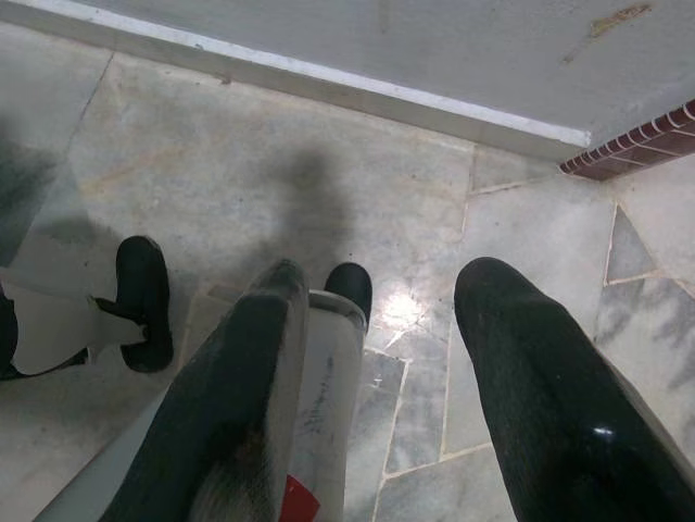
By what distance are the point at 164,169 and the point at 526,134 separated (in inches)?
20.25

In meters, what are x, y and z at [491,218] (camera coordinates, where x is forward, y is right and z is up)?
(0.647, 0.211, 0.057)

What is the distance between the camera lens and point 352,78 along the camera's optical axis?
0.56m

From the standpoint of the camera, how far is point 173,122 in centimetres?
65.5

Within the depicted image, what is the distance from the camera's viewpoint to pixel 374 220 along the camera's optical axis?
64.8 centimetres

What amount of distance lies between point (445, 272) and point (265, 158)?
0.31m

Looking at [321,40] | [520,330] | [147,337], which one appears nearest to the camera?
[520,330]

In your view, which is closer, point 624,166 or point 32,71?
point 624,166

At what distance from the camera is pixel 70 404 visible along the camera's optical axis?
63.5cm

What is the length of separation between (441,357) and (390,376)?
79 millimetres

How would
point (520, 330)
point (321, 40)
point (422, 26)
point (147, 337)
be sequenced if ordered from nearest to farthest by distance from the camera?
point (520, 330), point (422, 26), point (321, 40), point (147, 337)

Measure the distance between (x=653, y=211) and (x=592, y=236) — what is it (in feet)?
0.32

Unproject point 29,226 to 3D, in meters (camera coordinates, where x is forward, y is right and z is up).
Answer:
(0.659, -0.479, 0.045)

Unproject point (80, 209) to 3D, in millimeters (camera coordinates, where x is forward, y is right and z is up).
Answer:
(658, -402, 71)

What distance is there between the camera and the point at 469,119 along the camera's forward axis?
22.55 inches

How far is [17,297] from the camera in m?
0.33

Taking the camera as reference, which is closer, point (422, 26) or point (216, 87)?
point (422, 26)

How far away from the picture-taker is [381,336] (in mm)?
642

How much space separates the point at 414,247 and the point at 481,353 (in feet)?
1.86

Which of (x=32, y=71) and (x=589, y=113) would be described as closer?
(x=589, y=113)

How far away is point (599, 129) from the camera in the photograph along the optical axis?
532 millimetres

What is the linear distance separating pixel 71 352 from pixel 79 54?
488mm

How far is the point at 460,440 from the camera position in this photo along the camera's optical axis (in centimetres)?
63.3
